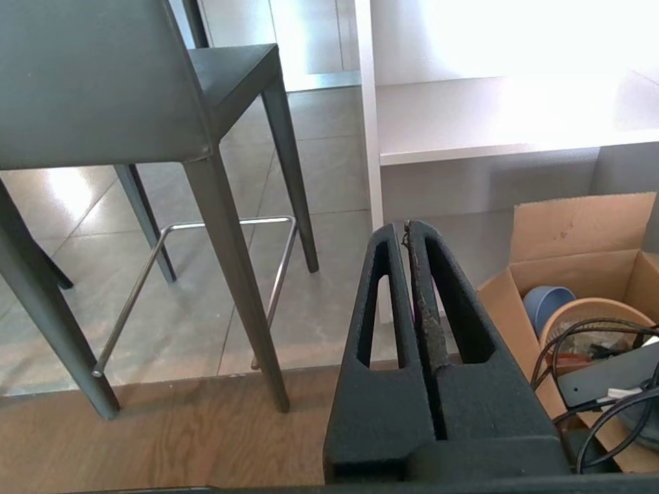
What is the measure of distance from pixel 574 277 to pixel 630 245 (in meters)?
0.093

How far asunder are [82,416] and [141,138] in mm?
594

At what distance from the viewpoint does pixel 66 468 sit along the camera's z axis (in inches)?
30.46

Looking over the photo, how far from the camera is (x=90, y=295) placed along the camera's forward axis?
1141mm

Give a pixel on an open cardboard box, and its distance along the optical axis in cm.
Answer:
(583, 234), 61.7 cm

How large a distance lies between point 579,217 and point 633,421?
1.034 ft

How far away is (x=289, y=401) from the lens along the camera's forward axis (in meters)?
0.794

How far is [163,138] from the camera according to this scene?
0.514 metres

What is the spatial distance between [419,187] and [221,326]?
0.519m

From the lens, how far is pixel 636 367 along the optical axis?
47.8 centimetres

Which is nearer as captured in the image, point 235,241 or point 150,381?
point 235,241

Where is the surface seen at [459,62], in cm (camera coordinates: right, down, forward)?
(23.9, -34.0, 79.2)

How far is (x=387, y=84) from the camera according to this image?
2.737 ft

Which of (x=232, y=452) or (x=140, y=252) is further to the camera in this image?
(x=140, y=252)

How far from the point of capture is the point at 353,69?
223.2cm

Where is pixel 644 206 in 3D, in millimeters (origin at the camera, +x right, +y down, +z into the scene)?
(441, -56, 575)

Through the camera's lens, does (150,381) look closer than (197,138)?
No

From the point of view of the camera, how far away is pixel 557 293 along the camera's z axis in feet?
2.049
